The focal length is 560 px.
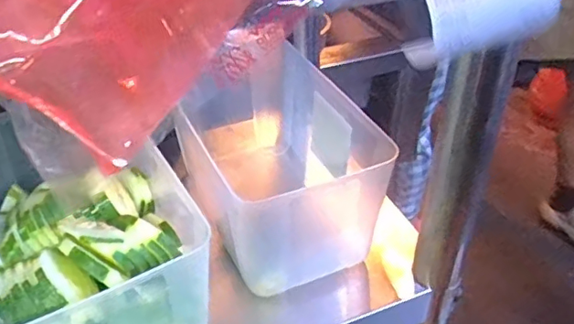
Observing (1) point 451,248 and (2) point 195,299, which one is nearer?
(2) point 195,299

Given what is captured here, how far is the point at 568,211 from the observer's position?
87.15 inches

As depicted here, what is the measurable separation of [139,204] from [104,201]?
0.052 metres

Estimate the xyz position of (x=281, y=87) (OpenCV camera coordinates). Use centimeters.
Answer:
(-0.6, -7.3, 54.3)

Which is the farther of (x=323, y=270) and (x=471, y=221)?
(x=323, y=270)

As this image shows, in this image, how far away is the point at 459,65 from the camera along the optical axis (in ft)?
1.071

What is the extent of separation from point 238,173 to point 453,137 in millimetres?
257

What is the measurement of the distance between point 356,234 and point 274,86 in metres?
0.192

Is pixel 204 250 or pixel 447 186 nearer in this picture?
pixel 204 250

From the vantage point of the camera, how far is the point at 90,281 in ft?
1.091

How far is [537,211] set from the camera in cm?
226.0

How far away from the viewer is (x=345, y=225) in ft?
1.359

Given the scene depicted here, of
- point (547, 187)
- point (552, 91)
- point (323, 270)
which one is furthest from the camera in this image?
point (552, 91)

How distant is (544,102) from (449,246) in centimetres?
258.3

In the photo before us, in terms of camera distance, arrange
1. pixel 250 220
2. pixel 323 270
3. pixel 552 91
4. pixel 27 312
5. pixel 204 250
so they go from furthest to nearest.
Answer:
pixel 552 91
pixel 323 270
pixel 250 220
pixel 204 250
pixel 27 312

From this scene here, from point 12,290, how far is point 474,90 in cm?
28.7

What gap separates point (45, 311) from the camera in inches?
11.95

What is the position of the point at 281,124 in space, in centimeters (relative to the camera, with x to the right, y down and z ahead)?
(-0.5, -3.8, 56.5)

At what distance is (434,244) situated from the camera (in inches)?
16.41

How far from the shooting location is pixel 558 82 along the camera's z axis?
7.993 feet

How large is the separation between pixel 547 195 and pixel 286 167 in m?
1.938

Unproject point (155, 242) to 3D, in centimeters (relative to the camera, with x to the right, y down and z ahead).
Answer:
(-8.2, 5.0, 34.8)

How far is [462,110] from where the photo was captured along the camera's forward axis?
0.344 m
